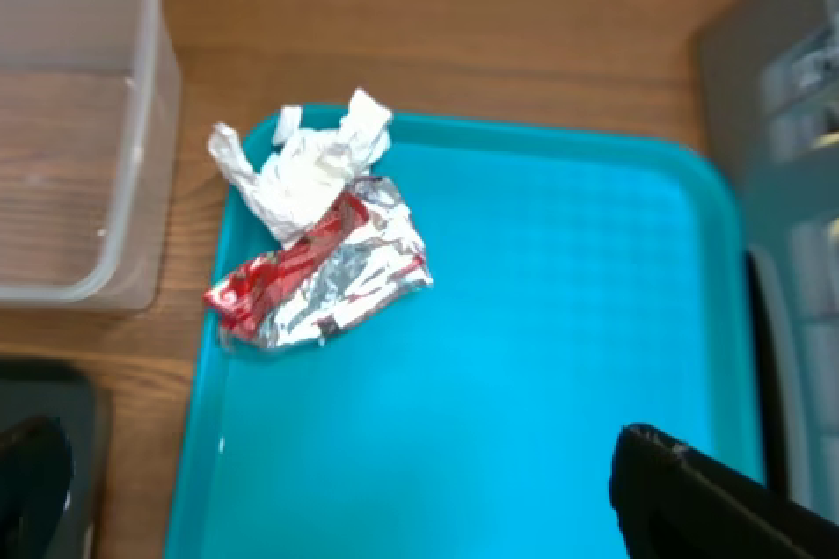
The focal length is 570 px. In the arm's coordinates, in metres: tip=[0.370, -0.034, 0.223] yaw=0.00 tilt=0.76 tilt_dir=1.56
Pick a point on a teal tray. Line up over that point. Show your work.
Teal tray: pixel (405, 443)
Where the gripper would land: (331, 429)
Offset right in the image ~ 0.041 m
Offset up in the image ~ -0.008 m
Image right, in the arm's axes = (cos(yaw), sin(yaw)) = (cos(0.00), sin(0.00)) = (1.000, 0.000)
Image up, in the arm's axes = (-sin(yaw), cos(yaw)) = (0.000, 1.000)
Move = offset right * image right + offset up * image up = 0.041 * (1.000, 0.000) + (-0.008) * (0.000, 1.000) = (0.041, -0.008) m
Goal = tip + move = (0.370, -0.034) + (0.041, -0.008) = (0.411, -0.042) m
Length of the move = sqrt(0.041**2 + (-0.008)**2) = 0.042 m
Already lined up (within 0.02 m)? 0.042 >= 0.02, so no
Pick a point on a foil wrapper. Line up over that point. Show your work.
Foil wrapper: pixel (312, 287)
Where the gripper would land: (331, 429)
Offset right in the image ~ -0.012 m
Offset up in the image ~ 0.070 m
Image right, in the arm's axes = (cos(yaw), sin(yaw)) = (cos(0.00), sin(0.00)) = (1.000, 0.000)
Image up, in the arm's axes = (-sin(yaw), cos(yaw)) = (0.000, 1.000)
Move = offset right * image right + offset up * image up = -0.012 * (1.000, 0.000) + 0.070 * (0.000, 1.000) = (-0.012, 0.070) m
Goal = tip + move = (0.370, -0.034) + (-0.012, 0.070) = (0.358, 0.036) m
Length of the move = sqrt((-0.012)**2 + 0.070**2) = 0.071 m
Already lined up (within 0.02 m)? 0.071 >= 0.02, so no
